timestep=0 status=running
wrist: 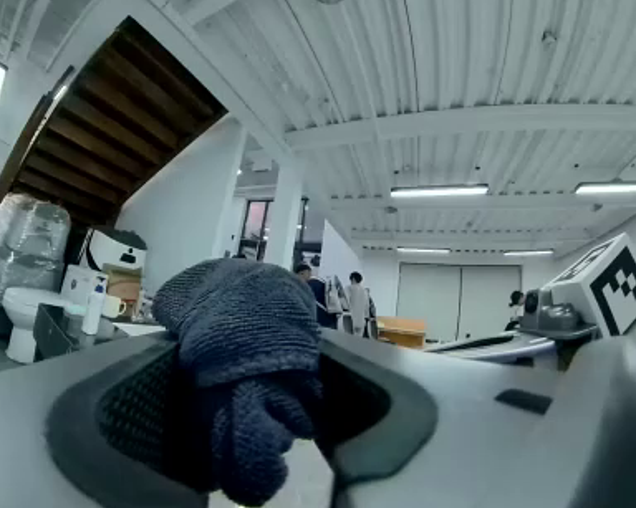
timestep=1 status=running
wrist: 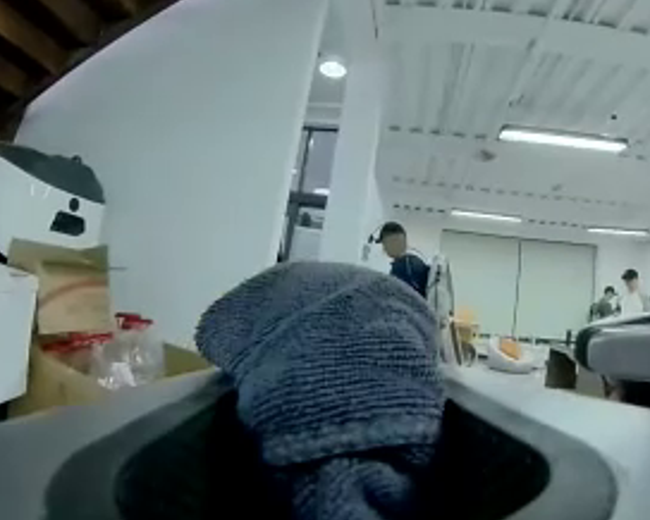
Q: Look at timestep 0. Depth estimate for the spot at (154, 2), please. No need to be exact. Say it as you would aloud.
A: three feet
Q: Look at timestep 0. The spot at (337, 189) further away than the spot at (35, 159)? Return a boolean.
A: true
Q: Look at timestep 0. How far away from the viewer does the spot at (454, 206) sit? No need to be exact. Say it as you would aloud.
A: thirteen feet
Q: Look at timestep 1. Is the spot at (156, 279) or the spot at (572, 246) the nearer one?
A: the spot at (156, 279)
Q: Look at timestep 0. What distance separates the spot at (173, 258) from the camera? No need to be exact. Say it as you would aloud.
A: six feet
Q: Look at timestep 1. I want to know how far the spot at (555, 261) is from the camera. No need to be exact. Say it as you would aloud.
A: seventeen feet
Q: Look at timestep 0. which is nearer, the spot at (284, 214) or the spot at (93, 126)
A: the spot at (93, 126)
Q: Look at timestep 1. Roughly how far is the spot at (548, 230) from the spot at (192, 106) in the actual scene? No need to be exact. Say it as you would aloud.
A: seventeen feet
